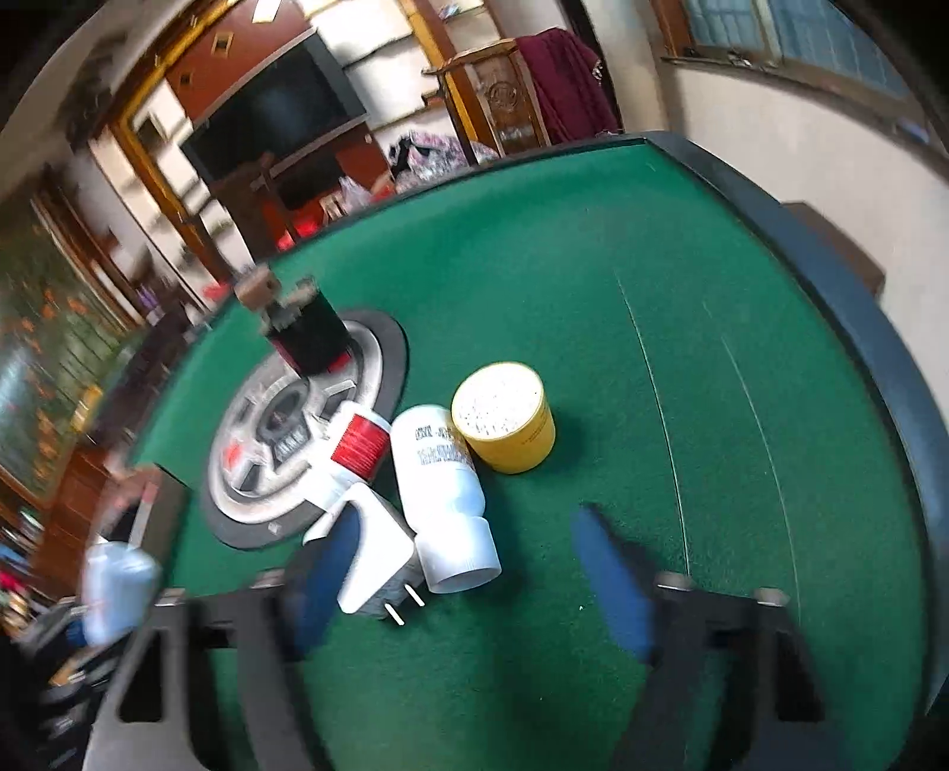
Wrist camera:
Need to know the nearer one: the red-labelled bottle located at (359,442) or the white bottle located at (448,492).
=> white bottle
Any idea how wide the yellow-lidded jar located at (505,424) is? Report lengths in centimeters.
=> 4.0
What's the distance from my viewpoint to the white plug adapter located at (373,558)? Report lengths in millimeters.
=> 145
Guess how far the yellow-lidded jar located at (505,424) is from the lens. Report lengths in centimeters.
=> 15.0
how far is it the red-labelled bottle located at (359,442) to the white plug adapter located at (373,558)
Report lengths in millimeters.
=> 60
